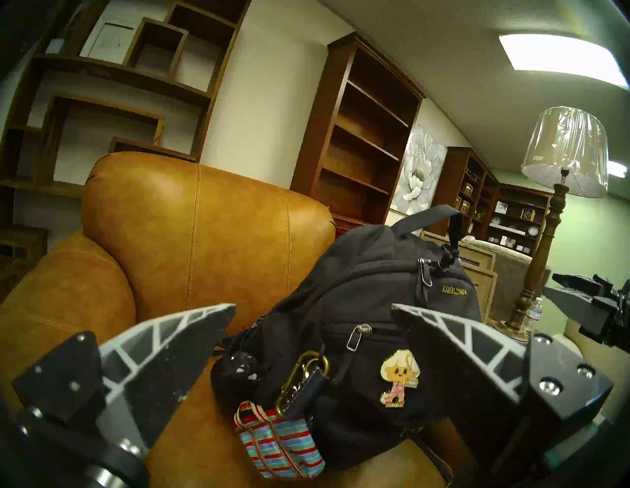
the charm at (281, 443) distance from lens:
21.5 cm
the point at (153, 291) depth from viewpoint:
53.0 cm
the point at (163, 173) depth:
59.5 cm
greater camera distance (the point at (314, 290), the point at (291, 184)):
The point at (291, 184)
